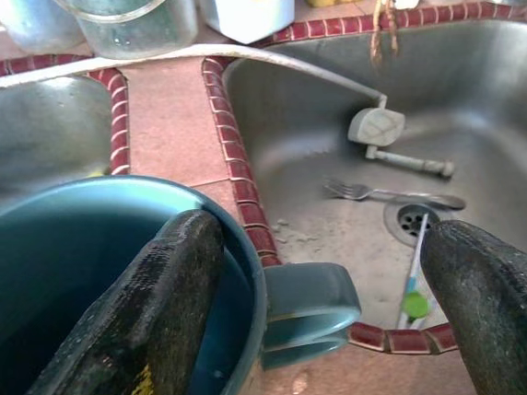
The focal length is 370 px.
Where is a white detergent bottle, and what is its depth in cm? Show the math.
Position in the image: (246, 11)
Endpoints: (202, 12), (293, 12)
Apparent size = 293 - 202 = 91 px
Physical size ~ 9.2 cm
Depth = focal length * physical size / apparent size = 370 * 9.2 / 91 = 37.4 cm
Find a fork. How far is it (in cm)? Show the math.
Position in the image: (357, 192)
Endpoints: (323, 186), (464, 206)
Apparent size = sqrt((464 - 323)**2 + (206 - 186)**2) = 142 px
Physical size ~ 17.4 cm
Depth = focal length * physical size / apparent size = 370 * 17.4 / 142 = 45.3 cm
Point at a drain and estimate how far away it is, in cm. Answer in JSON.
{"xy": [402, 220], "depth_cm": 43.5}
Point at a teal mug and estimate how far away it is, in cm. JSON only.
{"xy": [120, 212], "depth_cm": 11.9}
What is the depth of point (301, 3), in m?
0.427
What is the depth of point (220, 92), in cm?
32.0
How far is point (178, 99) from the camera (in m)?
0.304
